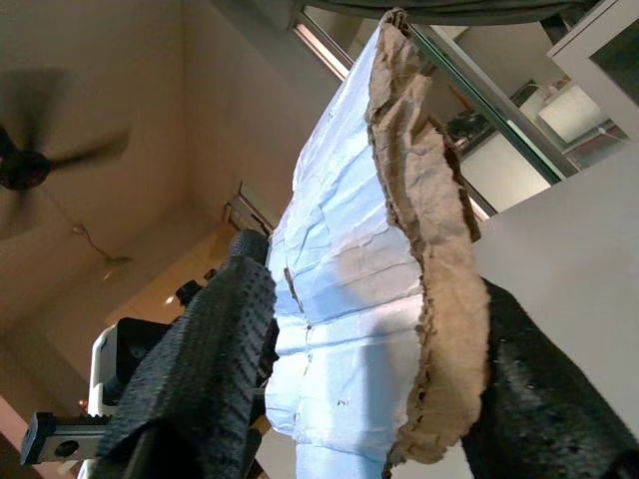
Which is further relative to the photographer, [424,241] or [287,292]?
[287,292]

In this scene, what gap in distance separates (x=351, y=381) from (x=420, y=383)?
1.41 inches

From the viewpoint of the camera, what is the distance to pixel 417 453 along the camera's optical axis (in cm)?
8.0

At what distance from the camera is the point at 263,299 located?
0.09m

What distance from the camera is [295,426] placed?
13.7cm

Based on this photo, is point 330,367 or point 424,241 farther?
point 330,367

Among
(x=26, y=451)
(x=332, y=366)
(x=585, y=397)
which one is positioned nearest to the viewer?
(x=585, y=397)

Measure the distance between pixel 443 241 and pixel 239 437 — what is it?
54 millimetres

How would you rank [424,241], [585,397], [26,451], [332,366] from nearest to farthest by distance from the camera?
1. [585,397]
2. [424,241]
3. [332,366]
4. [26,451]

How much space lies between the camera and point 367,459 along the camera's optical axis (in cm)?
9.2

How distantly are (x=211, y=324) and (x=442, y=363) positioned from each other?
0.04 metres

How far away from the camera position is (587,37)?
89.4 cm

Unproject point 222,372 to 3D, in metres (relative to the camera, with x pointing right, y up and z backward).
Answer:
(-0.016, -0.023, -0.066)

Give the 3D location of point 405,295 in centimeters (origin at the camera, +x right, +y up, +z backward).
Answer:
(1.9, -1.4, -9.1)

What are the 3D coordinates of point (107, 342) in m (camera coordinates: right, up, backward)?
(-0.122, -0.062, -0.229)

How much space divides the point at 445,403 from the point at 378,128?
0.207 ft

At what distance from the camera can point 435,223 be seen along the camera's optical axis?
8.7cm

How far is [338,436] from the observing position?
0.11 meters

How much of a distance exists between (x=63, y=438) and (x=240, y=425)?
159 mm

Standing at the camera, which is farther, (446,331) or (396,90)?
(396,90)

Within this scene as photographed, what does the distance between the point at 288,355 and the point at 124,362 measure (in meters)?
0.11

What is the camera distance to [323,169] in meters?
0.14

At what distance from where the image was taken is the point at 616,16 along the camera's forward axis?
0.86 metres
